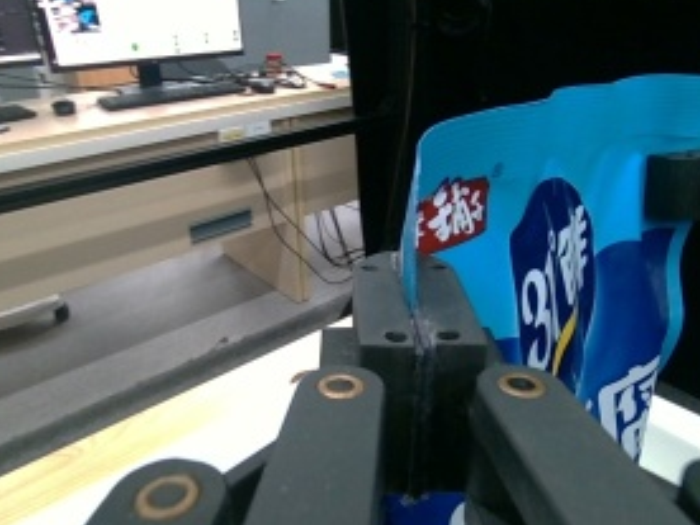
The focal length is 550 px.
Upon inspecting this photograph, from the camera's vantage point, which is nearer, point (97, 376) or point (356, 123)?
point (356, 123)

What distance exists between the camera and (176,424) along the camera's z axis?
1.967 feet

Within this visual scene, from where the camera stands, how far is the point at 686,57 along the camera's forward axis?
111.4 cm

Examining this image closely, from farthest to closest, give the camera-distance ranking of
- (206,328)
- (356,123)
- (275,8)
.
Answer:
(275,8) > (206,328) > (356,123)

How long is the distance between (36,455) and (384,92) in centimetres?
131.3

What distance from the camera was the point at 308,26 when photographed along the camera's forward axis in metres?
5.211

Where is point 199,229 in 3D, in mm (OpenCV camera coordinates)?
(-453, -99, 1650)

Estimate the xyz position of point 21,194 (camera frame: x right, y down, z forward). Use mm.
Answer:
(-616, -128, 1020)

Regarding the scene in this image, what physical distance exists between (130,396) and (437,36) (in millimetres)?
1318

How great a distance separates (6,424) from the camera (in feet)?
4.777

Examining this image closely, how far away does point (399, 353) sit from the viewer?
0.081 m

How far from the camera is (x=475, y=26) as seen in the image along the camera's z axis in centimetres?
146.3

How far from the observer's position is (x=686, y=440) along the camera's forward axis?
48.8 centimetres

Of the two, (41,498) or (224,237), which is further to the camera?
(224,237)

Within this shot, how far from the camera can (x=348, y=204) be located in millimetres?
2104

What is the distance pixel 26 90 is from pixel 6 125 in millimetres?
604

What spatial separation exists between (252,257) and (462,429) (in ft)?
6.947

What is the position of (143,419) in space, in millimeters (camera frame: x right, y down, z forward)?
(-232, 177, 612)

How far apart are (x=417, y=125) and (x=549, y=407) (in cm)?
156.4

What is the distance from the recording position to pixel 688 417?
0.547 meters

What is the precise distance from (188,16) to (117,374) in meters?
1.134

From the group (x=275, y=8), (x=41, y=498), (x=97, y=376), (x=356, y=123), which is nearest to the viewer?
(x=41, y=498)

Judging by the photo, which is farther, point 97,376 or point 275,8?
point 275,8
